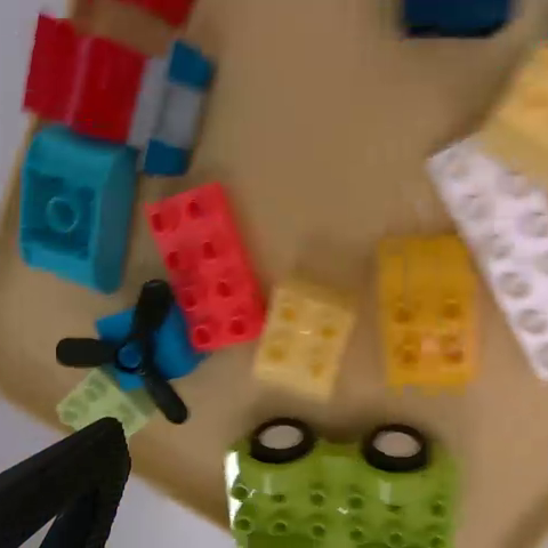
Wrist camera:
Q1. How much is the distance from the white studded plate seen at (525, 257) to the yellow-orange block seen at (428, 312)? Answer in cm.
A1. 4 cm.

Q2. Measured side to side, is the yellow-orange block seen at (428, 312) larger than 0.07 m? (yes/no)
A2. No.

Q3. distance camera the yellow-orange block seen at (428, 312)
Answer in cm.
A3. 16 cm.

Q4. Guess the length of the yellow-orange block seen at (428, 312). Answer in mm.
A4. 55 mm.

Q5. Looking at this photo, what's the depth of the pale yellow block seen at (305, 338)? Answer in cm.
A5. 17 cm.

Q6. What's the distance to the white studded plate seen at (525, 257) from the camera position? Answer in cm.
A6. 16 cm.

